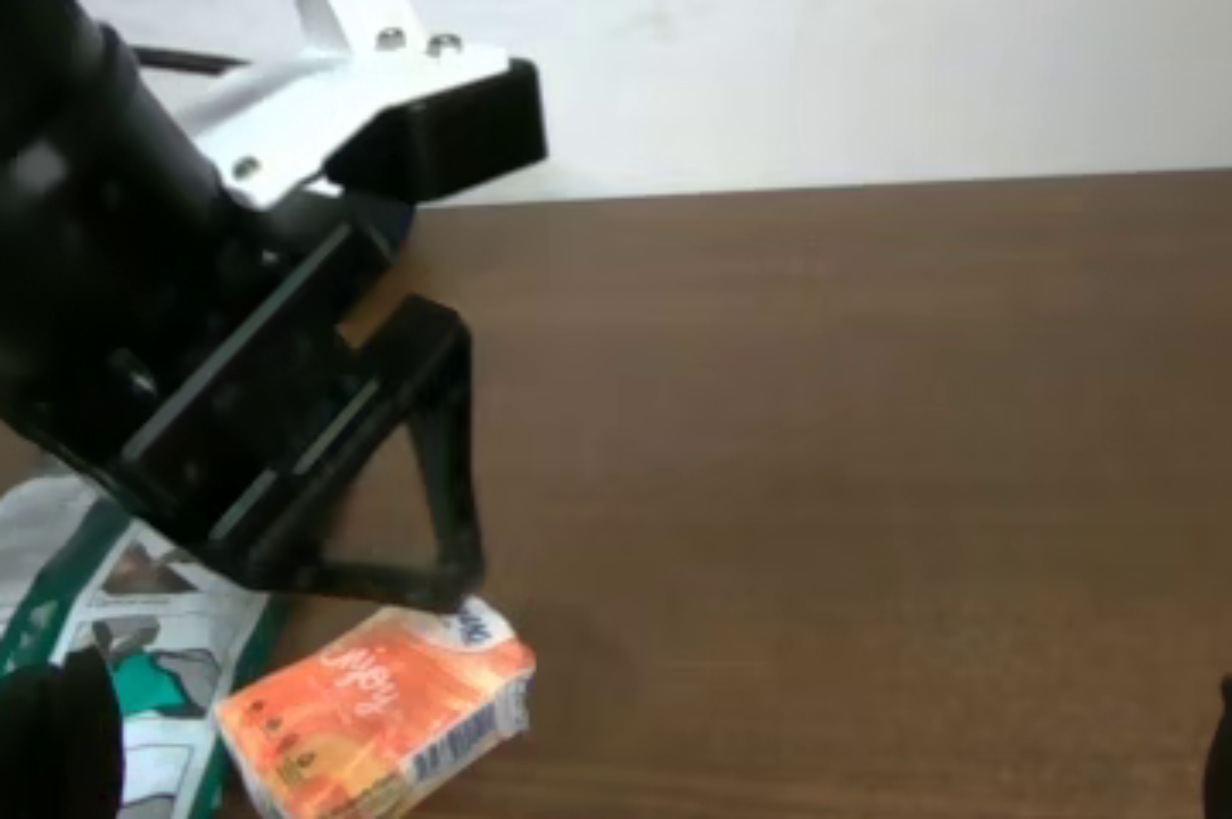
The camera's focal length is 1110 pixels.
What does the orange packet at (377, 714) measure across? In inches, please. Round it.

I'd estimate 2in.

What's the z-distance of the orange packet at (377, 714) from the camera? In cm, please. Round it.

The orange packet at (377, 714) sits about 29cm away.

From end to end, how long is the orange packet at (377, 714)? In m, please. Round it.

Best guess, 0.08m.

